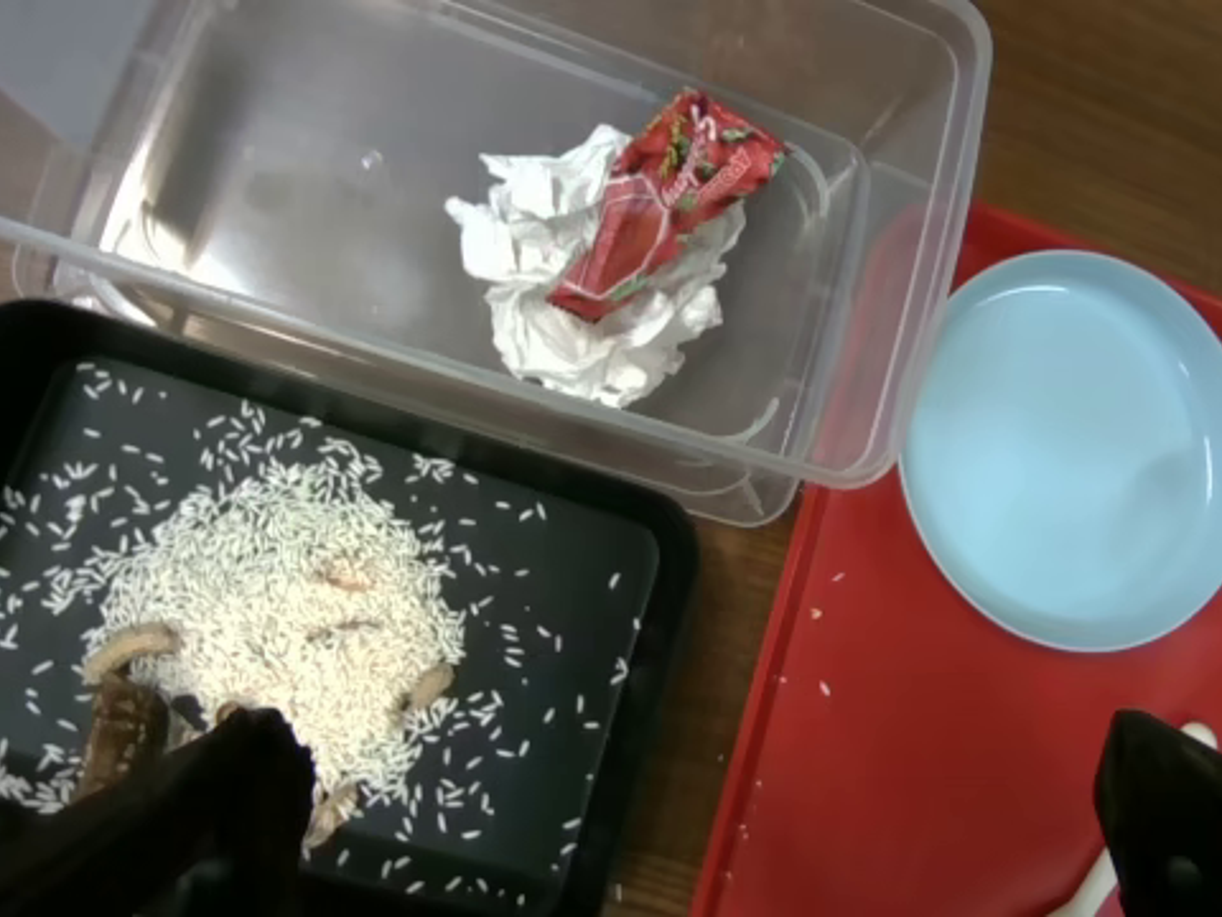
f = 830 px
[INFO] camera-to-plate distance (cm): 39.4
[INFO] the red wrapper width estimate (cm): 4.1
